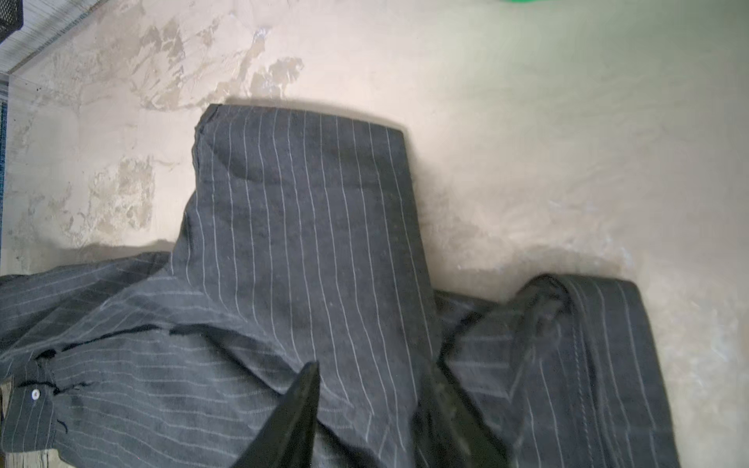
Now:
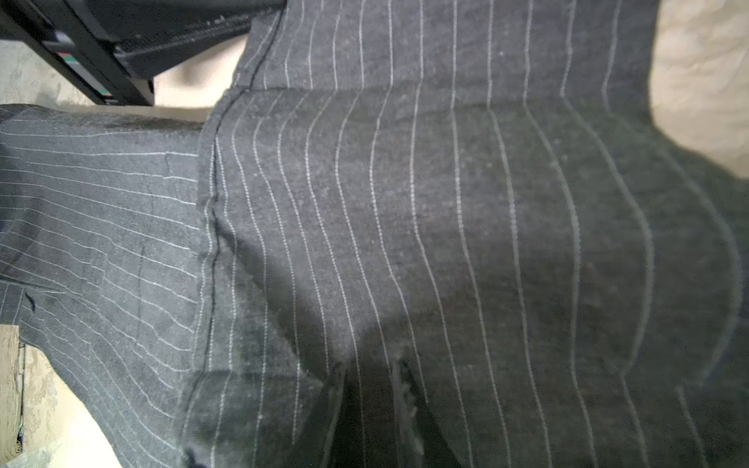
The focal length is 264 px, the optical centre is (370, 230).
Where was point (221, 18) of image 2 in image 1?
moved
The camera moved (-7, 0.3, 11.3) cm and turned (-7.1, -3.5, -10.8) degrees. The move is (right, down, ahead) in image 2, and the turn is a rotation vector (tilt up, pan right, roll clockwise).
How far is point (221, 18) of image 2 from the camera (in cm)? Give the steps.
In image 1: it moved, so can't triangulate
Estimated depth ≈ 11.7 cm
